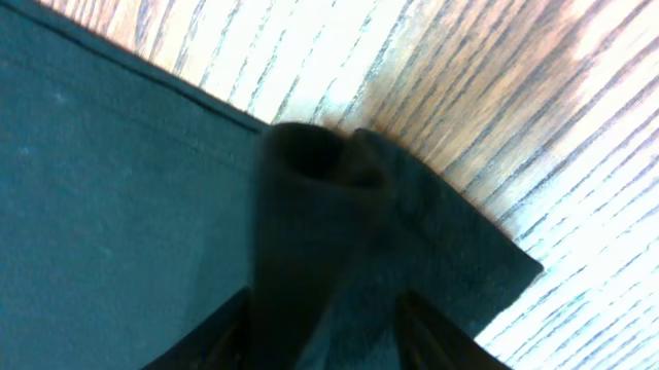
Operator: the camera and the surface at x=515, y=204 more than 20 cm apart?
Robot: no
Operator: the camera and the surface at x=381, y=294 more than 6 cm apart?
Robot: yes
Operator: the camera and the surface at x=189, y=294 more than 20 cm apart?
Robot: no
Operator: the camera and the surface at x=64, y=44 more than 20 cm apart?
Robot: no
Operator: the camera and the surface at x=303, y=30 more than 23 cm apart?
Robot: no
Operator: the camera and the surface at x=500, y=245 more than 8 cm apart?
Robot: yes
